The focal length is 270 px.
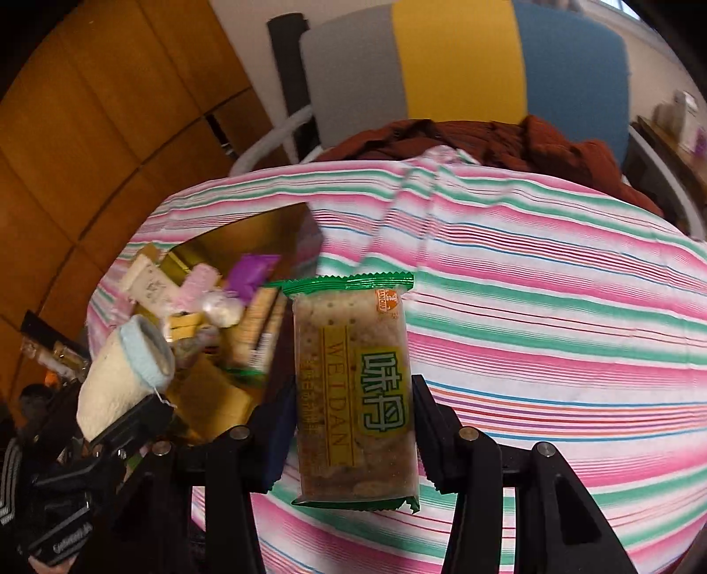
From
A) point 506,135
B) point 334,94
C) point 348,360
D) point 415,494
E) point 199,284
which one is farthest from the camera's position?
point 334,94

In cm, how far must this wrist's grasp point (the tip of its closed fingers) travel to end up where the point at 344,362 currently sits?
2.3

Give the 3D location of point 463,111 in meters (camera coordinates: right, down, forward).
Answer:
(0.334, -0.596, 0.608)

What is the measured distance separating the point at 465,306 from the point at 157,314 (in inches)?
14.46

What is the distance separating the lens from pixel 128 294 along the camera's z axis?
0.847ft

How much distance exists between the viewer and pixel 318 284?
126 millimetres

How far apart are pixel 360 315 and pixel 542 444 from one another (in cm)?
9.1

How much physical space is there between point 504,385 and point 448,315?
7.7 centimetres

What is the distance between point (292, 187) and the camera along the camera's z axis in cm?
42.3

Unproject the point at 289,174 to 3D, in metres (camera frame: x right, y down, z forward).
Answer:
(-0.119, -0.255, 0.460)

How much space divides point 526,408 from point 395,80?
91.6 centimetres

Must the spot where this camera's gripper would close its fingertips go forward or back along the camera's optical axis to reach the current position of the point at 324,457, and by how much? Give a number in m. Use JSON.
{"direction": "back", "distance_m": 0.034}

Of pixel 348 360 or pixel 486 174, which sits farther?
pixel 486 174

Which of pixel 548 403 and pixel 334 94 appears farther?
pixel 334 94

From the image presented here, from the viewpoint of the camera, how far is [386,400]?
0.104 meters

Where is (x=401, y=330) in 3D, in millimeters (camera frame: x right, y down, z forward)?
(22, 9, 119)

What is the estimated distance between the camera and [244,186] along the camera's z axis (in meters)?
0.504

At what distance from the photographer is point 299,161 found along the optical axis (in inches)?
44.95

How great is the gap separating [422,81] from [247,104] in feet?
3.092

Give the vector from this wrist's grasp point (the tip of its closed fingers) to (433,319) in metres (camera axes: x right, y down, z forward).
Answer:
(0.069, -0.028, 0.098)

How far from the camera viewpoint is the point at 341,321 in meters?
0.119

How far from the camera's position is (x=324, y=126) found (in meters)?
0.863

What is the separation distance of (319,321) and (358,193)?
29.2 cm

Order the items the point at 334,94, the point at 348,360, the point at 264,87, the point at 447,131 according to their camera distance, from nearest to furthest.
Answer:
the point at 348,360 < the point at 447,131 < the point at 334,94 < the point at 264,87

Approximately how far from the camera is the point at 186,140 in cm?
83.3

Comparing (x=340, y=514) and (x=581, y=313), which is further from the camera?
(x=581, y=313)

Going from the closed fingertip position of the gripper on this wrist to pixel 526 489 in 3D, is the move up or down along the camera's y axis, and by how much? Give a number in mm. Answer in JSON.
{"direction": "down", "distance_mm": 19}
